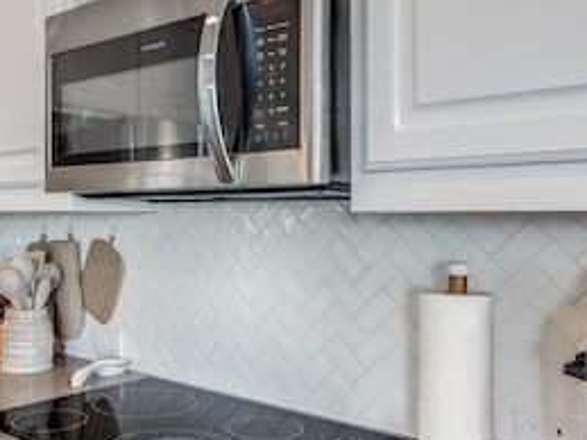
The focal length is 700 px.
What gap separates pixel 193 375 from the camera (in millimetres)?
1690

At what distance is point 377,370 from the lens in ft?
4.49

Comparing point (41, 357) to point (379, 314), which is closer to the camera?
point (379, 314)

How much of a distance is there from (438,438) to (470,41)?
0.59 metres

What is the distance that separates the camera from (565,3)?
2.77 ft

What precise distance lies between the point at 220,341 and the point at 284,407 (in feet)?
0.75

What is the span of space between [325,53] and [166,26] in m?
0.36

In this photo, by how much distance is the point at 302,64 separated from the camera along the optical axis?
1.02 m

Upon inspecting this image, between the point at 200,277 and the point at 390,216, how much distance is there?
20.9 inches

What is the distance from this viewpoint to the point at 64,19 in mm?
1401

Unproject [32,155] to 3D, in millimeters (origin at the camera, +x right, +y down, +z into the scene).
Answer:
(-608, -150, 1556)

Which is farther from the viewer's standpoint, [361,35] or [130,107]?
[130,107]

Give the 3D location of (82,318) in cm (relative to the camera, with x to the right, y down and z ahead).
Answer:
(-61, 28, 193)

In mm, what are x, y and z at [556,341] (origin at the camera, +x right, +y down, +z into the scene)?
(415, 194, 1182)

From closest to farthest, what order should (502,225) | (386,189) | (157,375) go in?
(386,189) → (502,225) → (157,375)

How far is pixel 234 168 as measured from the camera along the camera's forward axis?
1.08m

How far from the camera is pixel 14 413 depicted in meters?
1.42

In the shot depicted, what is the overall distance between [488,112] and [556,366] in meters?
0.49

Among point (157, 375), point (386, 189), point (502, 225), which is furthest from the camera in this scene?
point (157, 375)

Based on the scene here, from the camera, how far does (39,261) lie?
1.84m

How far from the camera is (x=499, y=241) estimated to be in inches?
48.8

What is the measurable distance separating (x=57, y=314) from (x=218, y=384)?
1.99ft

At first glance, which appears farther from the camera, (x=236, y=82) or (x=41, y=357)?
(x=41, y=357)
